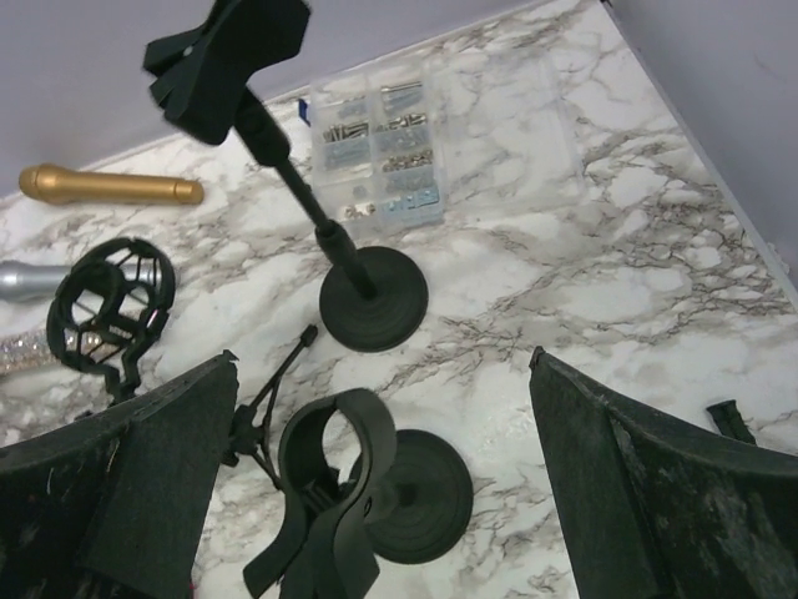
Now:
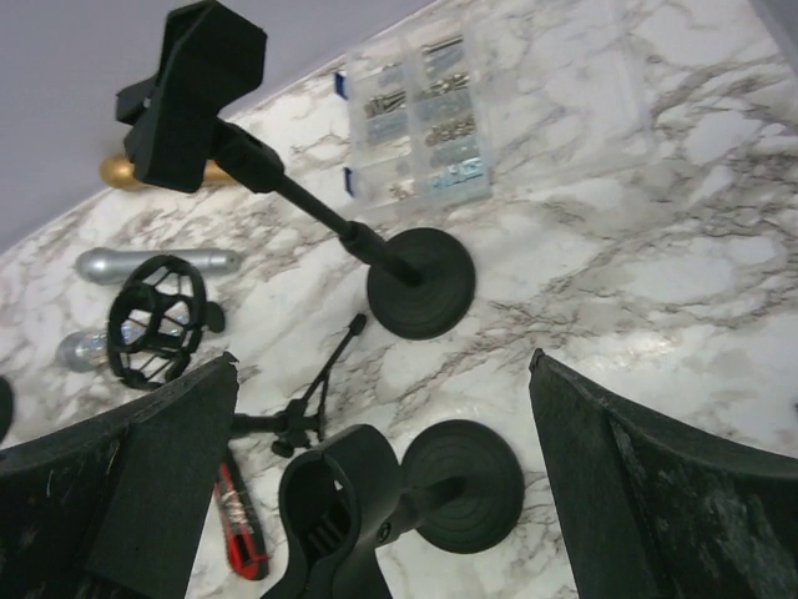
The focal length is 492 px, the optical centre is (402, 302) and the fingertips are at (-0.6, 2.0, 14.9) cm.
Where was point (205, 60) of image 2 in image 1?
[254, 20]
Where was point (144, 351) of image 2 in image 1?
[97, 332]
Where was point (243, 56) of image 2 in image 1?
[288, 25]
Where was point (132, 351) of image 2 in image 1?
[86, 329]
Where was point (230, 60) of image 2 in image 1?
[274, 26]
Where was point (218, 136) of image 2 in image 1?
[244, 100]
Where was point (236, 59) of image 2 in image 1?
[281, 26]
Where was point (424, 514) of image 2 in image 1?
[392, 503]
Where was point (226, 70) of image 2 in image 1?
[269, 34]
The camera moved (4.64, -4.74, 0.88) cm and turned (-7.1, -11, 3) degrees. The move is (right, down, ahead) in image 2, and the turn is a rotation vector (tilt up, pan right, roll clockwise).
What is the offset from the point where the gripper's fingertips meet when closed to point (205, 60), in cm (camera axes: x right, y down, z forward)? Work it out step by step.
Same point in image 1: (254, 20)
Lens distortion: small
Without the rotation = (254, 20) rotated by (7.1, 11, -3) degrees = (328, -47)
Disparity in x = 328 - 205 = 123 px
Pixels from centre = 328 - 402 = -74 px
Depth = (focal length * move right - pixels from centre * move ahead) / disparity = (492 * 4.64 - (-74) * 0.88) / 123 = (2282.88 - (-65.12)) / 123 = 2348 / 123 = 19.1 cm
Right of the camera ≈ -7.8 cm
Down from the camera ≈ -9.5 cm
From the fingertips = (right, down, depth) - fingertips = (-7.8, -9.5, 19.1) - (-0.6, 2.0, 14.9) = (-7.2, -11.5, 4.2) cm
If I closed now, would that point be between the fingertips? no
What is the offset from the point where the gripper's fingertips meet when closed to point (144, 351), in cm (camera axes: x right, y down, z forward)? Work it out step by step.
Same point in image 1: (97, 332)
Lens distortion: small
Without the rotation = (97, 332) rotated by (7.1, 11, -3) degrees = (216, 283)
Disparity in x = 216 - 144 = 72 px
Pixels from centre = 216 - 402 = -186 px
Depth = (focal length * move right - pixels from centre * move ahead) / disparity = (492 * 4.64 - (-186) * 0.88) / 72 = (2282.88 - (-163.68)) / 72 = 2446.56 / 72 = 34.0 cm
Right of the camera ≈ -18.1 cm
Down from the camera ≈ 3.4 cm
From the fingertips = (right, down, depth) - fingertips = (-18.1, 3.4, 34.0) - (-0.6, 2.0, 14.9) = (-17.5, 1.4, 19.1) cm
If I closed now, would that point be between the fingertips? no
